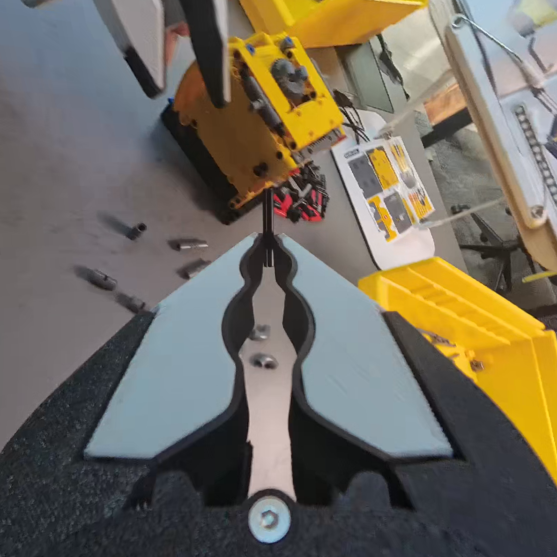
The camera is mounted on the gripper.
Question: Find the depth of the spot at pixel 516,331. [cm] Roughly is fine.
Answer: 47 centimeters

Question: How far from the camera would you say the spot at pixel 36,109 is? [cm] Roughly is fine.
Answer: 25 centimeters

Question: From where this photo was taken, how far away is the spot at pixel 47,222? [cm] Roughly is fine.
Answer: 23 centimeters

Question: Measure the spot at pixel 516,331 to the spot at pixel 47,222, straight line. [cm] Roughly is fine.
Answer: 51 centimeters

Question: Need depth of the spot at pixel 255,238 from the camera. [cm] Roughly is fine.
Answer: 13 centimeters

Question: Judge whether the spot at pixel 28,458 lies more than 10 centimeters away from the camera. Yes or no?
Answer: No

